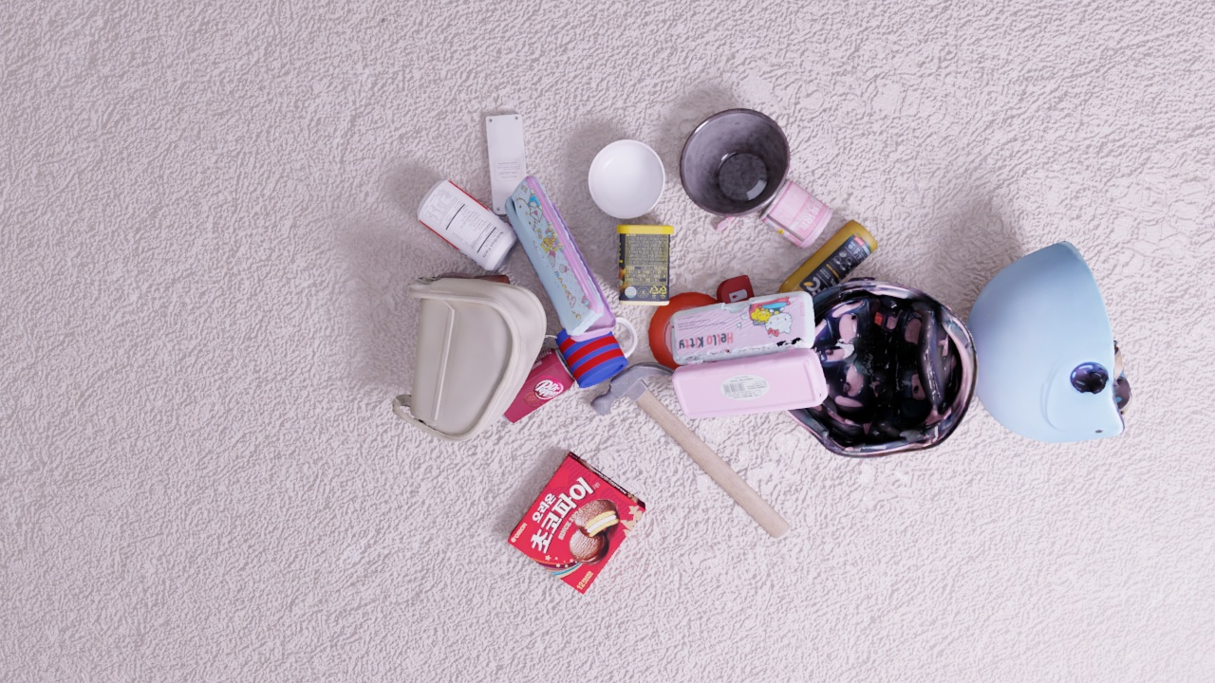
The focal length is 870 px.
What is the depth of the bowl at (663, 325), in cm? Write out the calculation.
Edges: (702, 293), (659, 363)
Real size ≈ 11.5 cm
Size in pixels = √((702 - 659)² + (363 - 293)²) = 82 px
Distance from the camera = focal length · real size / size in pixels = 870 · 11.5 / 82 = 122.0 cm
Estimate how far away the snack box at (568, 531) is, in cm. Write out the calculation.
Edges: (608, 478), (543, 567)
Real size ≈ 15.8 cm
Size in pixels = √((608 - 543)² + (567 - 478)²) = 110 px
Distance from the camera = focal length · real size / size in pixels = 870 · 15.8 / 110 = 125.0 cm
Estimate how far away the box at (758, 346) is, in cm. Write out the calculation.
Edges: (671, 382), (819, 358)
Real size ≈ 19.3 cm
Size in pixels = √((819 - 671)² + (382 - 358)²) = 150 px
Distance from the camera = focal length · real size / size in pixels = 870 · 19.3 / 150 = 111.9 cm
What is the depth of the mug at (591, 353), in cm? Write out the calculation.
Edges: (560, 358), (637, 341)
Real size ≈ 10.8 cm
Size in pixels = √((637 - 560)² + (358 - 341)²) = 79 px
Distance from the camera = focal length · real size / size in pixels = 870 · 10.8 / 79 = 118.9 cm
